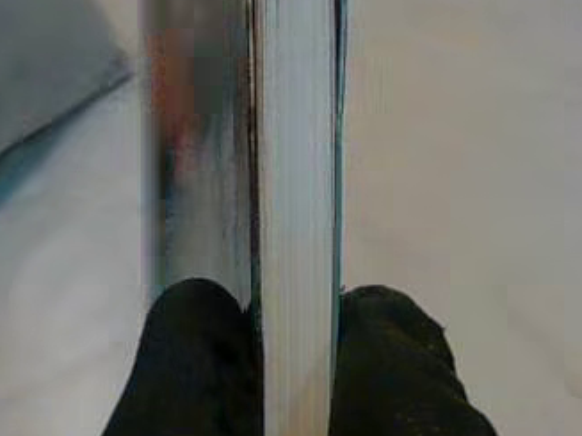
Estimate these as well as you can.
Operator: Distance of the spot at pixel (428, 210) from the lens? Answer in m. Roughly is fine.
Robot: 0.38m.
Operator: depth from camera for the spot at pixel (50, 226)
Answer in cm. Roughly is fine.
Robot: 38cm.
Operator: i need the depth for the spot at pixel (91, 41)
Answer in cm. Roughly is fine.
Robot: 42cm.
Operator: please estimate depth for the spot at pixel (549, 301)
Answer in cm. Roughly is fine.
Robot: 33cm.
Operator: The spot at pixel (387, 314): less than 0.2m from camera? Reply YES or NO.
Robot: YES.
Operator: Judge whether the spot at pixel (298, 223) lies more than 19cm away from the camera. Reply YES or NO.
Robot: NO.
